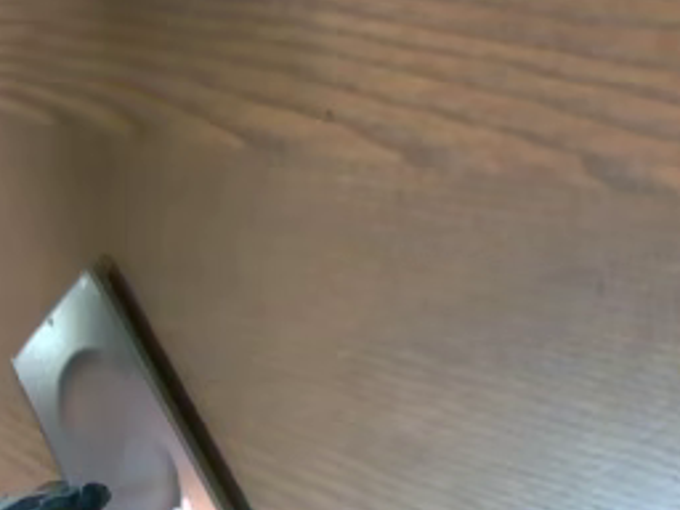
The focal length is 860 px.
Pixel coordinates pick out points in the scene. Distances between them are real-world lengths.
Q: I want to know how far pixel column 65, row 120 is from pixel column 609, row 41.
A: 30.2 cm
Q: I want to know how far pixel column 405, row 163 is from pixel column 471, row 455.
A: 12.1 cm
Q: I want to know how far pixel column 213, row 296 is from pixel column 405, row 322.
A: 10.4 cm
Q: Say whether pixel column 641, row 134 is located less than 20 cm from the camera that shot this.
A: Nope
